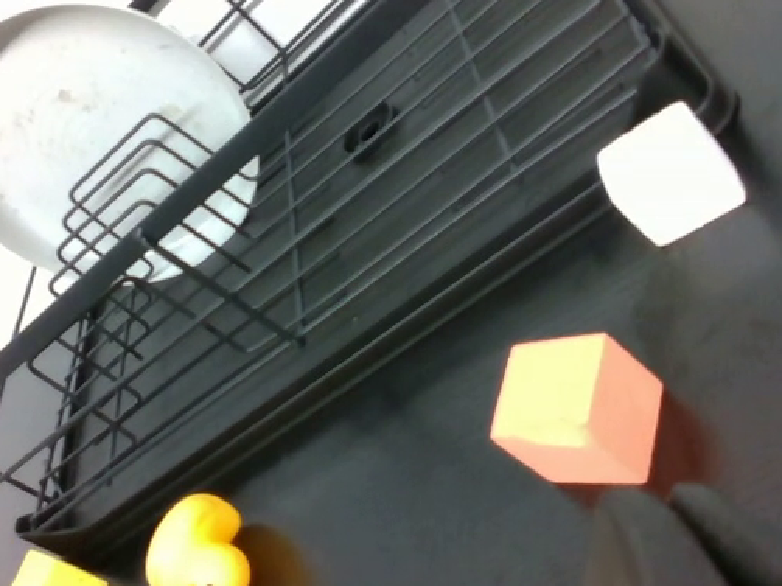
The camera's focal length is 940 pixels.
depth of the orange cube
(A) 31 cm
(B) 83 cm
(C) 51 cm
A
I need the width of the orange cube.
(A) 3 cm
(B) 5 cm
B
